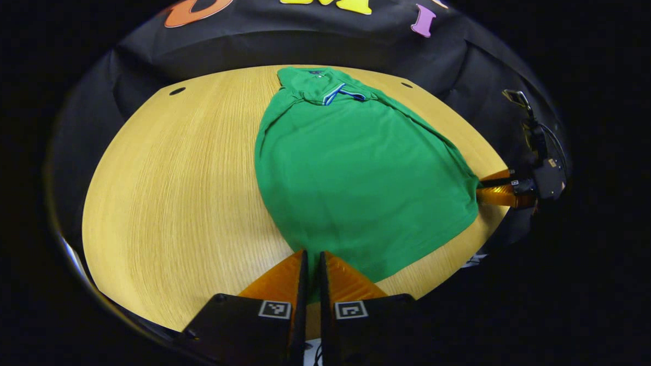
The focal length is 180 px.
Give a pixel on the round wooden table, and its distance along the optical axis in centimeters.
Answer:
(174, 205), 13.1 centimeters

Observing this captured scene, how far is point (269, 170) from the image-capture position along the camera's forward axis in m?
0.176

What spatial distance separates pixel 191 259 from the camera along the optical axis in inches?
4.18

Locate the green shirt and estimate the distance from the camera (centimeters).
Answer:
(350, 166), 19.6 centimeters

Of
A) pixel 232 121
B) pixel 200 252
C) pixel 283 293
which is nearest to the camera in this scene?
pixel 283 293

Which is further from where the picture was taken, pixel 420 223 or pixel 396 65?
pixel 396 65

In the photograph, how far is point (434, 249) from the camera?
5.94 inches

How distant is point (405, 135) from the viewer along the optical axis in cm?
25.7

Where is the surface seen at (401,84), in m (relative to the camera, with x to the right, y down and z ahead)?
(0.296, -0.424, 0.521)

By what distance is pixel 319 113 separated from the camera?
253 mm

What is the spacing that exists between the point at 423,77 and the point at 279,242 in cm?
99.8

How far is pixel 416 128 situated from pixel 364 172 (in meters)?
0.183

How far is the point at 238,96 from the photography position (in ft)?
0.928

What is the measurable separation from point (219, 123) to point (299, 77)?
0.247 m

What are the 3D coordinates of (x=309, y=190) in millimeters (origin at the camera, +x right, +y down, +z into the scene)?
(-15, 8, 170)

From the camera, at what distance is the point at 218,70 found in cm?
40.3

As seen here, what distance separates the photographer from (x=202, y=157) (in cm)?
17.5

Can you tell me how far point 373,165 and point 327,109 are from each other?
140mm
